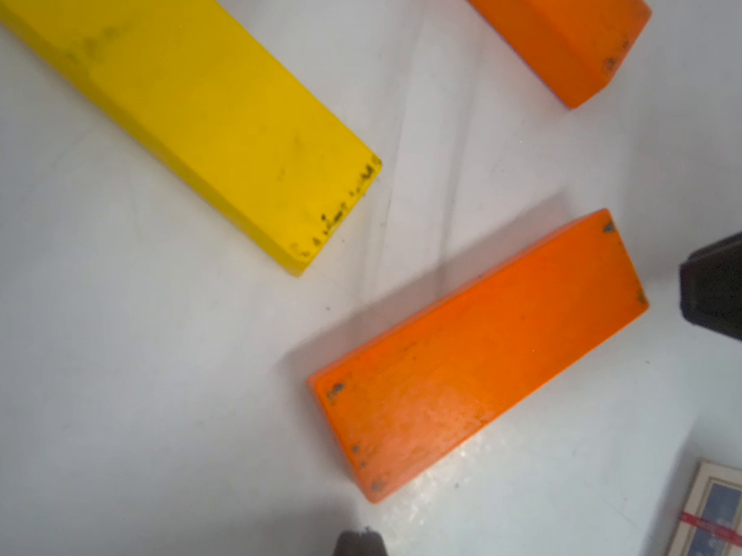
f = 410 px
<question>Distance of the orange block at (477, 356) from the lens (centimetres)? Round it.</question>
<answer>Approx. 9 cm.</answer>
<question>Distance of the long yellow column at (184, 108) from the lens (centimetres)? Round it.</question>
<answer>Approx. 8 cm.</answer>
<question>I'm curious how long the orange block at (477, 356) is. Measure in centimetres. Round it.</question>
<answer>Approx. 8 cm.</answer>
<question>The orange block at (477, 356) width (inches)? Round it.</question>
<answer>Approx. 1 in.</answer>
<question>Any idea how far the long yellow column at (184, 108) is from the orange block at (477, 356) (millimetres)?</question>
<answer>Approx. 78 mm.</answer>
